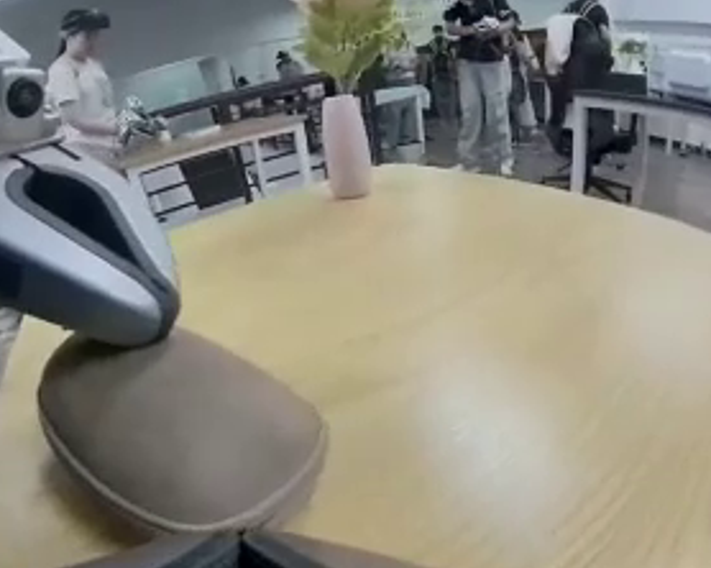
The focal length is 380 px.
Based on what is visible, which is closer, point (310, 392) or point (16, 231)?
point (16, 231)

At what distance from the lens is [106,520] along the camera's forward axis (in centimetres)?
12.5

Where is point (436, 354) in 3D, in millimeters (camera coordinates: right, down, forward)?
(46, 39, 222)

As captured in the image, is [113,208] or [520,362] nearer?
[113,208]

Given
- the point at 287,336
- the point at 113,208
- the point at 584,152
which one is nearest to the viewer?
the point at 113,208

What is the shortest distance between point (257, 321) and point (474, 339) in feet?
0.477

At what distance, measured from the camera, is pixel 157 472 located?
104 mm

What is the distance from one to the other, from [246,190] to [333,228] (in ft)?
10.937

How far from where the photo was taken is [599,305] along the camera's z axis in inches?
9.99

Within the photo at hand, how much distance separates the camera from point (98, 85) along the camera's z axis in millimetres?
1754

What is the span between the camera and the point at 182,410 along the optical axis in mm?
118

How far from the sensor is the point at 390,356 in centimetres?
22.3

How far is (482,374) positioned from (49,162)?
23.8cm

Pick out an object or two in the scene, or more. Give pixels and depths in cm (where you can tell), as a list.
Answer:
- pale wooden table (566, 362): 20.9 cm
- glasses case (182, 433)

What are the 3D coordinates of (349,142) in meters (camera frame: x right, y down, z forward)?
(-0.004, -0.183, 0.503)

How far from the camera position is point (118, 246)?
14.3 centimetres

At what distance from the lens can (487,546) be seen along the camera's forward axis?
0.400 ft

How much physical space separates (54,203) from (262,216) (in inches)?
14.73
